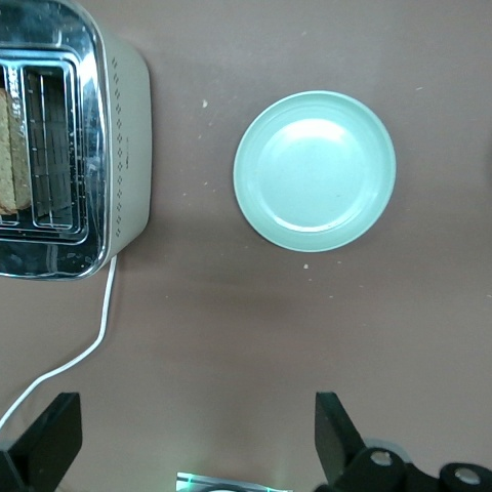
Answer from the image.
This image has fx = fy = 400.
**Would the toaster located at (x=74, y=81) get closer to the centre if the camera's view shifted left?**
yes

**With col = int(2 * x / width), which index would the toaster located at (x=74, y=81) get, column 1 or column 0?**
column 0

